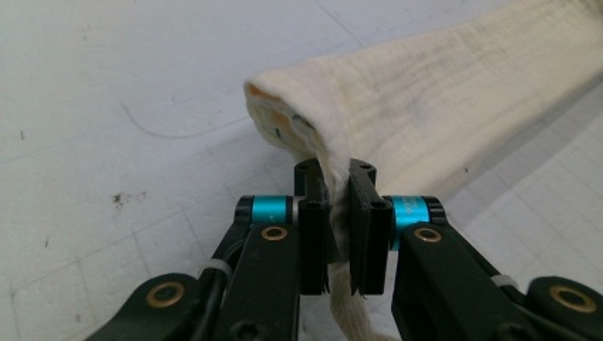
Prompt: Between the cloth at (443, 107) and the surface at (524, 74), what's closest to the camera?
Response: the cloth at (443, 107)

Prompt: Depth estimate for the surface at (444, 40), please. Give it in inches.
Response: approximately 7.3 inches

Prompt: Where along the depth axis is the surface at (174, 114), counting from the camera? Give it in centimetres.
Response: approximately 15.1 centimetres

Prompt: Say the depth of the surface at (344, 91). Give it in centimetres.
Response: approximately 13.9 centimetres

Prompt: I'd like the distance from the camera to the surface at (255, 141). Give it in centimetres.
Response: approximately 14.8 centimetres

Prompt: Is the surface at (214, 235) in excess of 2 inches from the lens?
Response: yes

